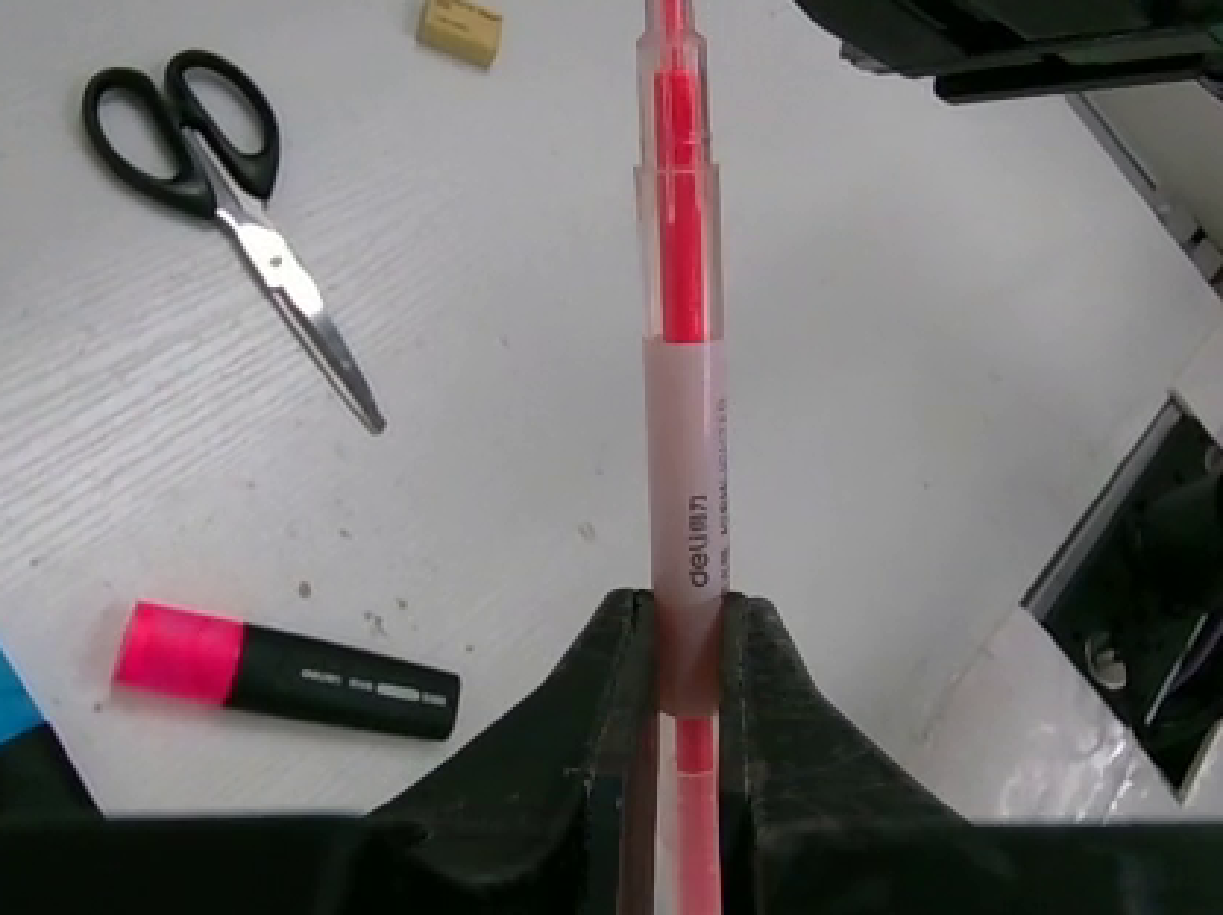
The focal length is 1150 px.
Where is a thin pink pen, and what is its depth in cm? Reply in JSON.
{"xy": [676, 329], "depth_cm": 13.4}
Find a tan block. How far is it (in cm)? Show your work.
Location: (461, 30)
Endpoints: (419, 10), (497, 45)
Size in pixels = √((497 − 419)² + (45 − 10)²) = 85 px
True size ≈ 3.4 cm
Depth = focal length × true size / size in pixels = 1150 × 3.4 / 85 = 46.0 cm
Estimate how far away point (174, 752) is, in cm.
34.8
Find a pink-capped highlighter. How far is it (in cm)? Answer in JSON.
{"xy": [285, 670], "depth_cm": 35.8}
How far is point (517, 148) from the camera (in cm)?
49.2
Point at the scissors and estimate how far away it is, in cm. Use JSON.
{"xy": [239, 212], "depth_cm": 41.4}
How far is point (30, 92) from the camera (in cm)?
39.3
